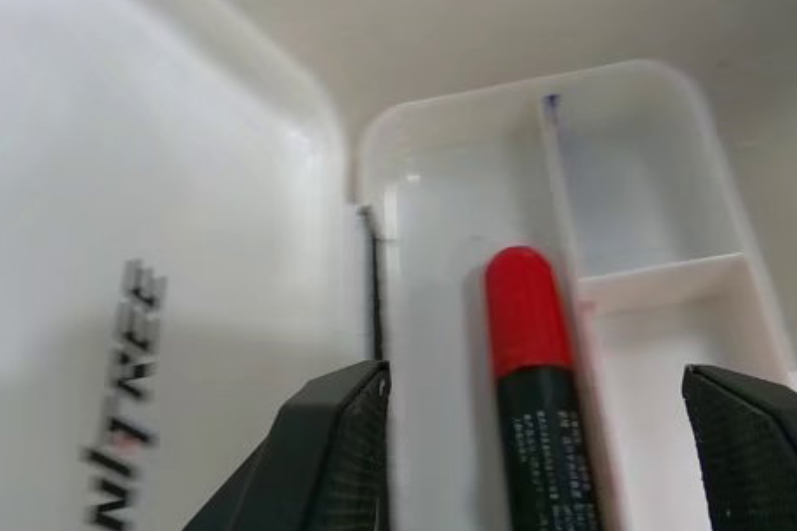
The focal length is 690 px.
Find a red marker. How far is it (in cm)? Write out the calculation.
Location: (543, 434)
Opposite edges: (510, 508), (596, 494)
Size in the image = sqrt((596 - 510)^2 + (508 - 494)^2) = 87 px
Real size: about 1.7 cm
Depth = focal length * real size / size in the image = 690 * 1.7 / 87 = 13.5 cm
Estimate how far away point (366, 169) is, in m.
0.17
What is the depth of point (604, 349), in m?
0.16
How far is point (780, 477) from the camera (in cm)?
7.2
